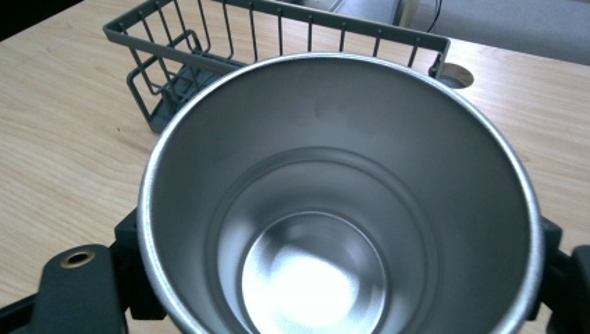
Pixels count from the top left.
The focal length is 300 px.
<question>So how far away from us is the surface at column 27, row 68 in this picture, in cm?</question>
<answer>36.4 centimetres</answer>
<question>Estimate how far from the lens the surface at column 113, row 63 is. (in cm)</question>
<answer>36.9 centimetres</answer>
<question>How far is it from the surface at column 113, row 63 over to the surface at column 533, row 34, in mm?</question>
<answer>2189 millimetres</answer>
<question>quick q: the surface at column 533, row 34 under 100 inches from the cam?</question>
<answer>yes</answer>
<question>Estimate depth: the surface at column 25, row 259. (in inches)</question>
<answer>8.6 inches</answer>
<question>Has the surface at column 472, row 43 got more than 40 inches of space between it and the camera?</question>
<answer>no</answer>
